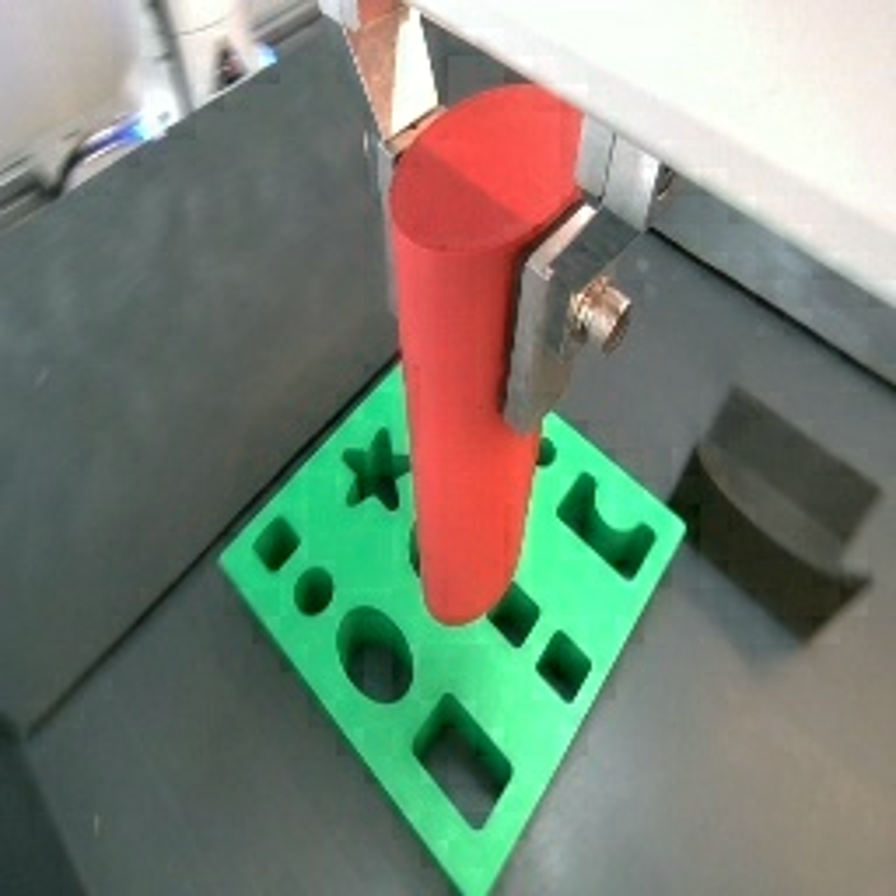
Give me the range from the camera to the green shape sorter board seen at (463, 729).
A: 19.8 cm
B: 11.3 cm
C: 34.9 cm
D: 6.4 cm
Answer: C: 34.9 cm
